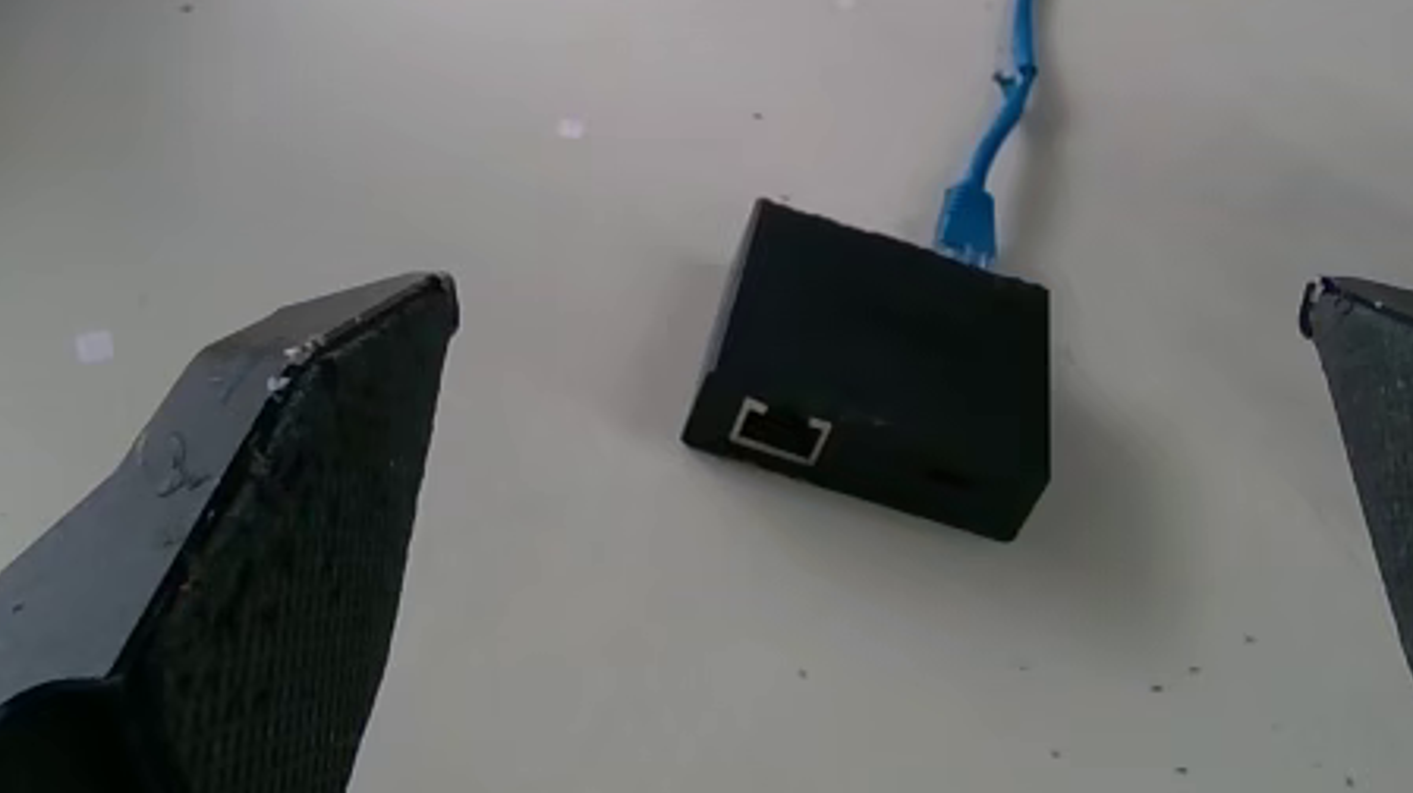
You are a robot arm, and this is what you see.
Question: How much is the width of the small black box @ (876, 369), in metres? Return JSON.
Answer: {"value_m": 0.054}

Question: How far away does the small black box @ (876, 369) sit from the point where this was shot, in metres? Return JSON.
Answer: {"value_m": 0.195}

